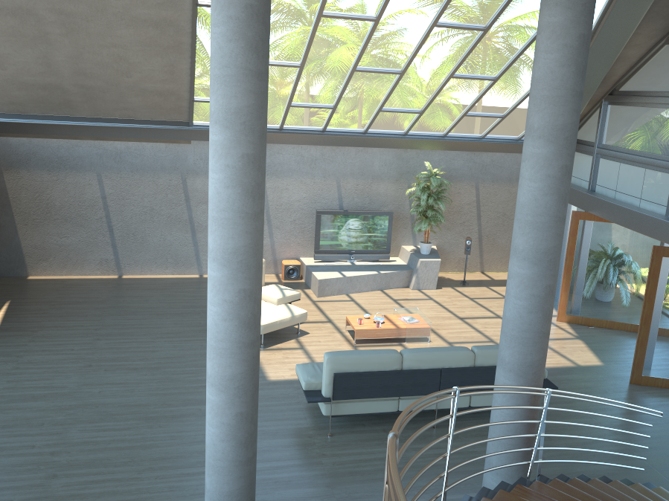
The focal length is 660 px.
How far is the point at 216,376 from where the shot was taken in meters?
4.67

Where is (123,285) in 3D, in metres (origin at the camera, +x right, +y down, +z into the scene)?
(-3.88, 0.64, 12.20)

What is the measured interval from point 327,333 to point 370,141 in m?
3.80

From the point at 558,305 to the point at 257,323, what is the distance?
8.14m

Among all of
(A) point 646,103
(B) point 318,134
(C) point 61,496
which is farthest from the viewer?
(B) point 318,134

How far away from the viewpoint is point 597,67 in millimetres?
9834

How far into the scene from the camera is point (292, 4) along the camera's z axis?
8080 millimetres

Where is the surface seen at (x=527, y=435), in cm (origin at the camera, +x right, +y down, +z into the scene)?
(148, 142, 505)

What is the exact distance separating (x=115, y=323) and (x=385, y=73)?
18.5 feet

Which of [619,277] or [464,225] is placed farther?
[464,225]

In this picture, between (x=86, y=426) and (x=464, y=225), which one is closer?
(x=86, y=426)

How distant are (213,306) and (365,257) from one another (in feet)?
29.2

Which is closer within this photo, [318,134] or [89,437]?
[89,437]

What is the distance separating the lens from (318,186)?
13.2m

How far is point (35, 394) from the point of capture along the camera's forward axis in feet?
25.9

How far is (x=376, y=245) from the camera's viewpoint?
13.3m

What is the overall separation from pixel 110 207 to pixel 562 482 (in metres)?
9.71

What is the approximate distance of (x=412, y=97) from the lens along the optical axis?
10.7 meters

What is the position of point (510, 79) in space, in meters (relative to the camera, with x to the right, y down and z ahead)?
(2.75, -2.67, 10.23)

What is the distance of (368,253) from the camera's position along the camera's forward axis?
1340 cm

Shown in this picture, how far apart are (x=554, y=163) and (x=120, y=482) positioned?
483 cm

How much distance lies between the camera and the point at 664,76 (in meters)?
9.39

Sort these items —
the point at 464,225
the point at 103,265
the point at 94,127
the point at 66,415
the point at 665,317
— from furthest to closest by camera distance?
1. the point at 464,225
2. the point at 103,265
3. the point at 94,127
4. the point at 665,317
5. the point at 66,415
